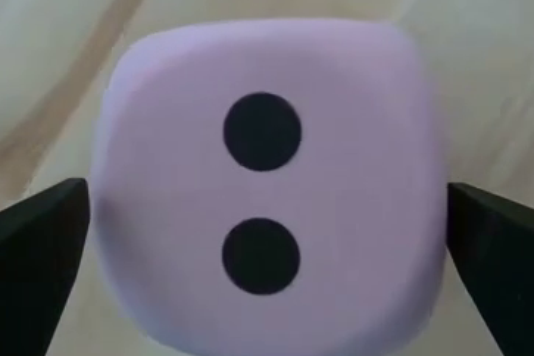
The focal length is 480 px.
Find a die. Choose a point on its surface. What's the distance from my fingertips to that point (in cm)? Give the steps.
Where the fingertips would meet: at (265, 210), depth ≈ 11.0 cm
Die: at (265, 190), depth ≈ 9.8 cm
Forward = object depth - fingertip depth = 9.8 - 11.0 = -1.2 cm
Right of the fingertips ≈ -0.1 cm
Down from the fingertips ≈ -0.6 cm
Straight-line distance = sqrt(forward^2 + right^2 + down^2) = sqrt((-1.2)^2 + (-0.1)^2 + (-0.6)^2) = 1.3 cm
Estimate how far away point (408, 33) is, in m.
0.172
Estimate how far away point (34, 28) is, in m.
0.190
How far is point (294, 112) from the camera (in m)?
0.097
